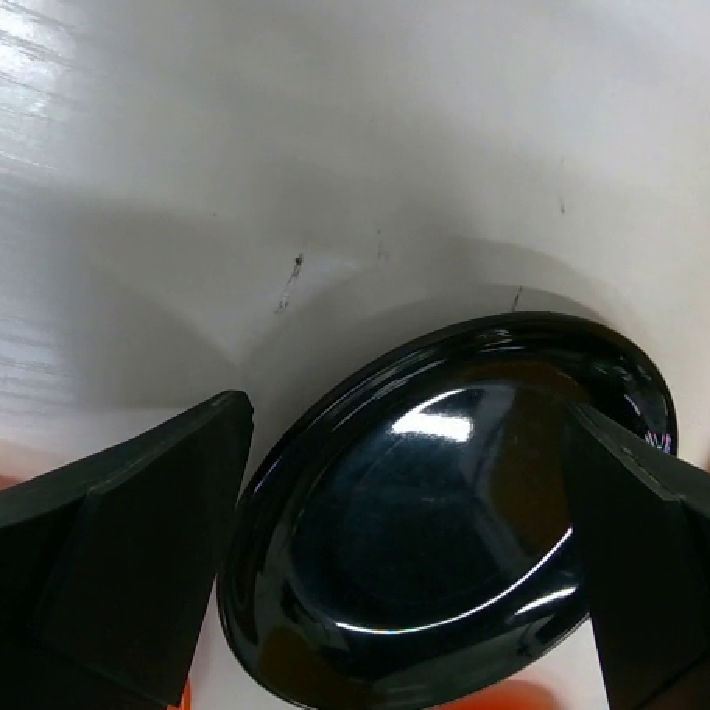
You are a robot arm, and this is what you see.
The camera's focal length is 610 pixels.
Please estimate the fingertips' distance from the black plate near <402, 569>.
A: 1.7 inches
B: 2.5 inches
B

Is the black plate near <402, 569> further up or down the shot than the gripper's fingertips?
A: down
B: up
A

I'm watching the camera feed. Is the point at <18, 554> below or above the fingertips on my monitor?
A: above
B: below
B

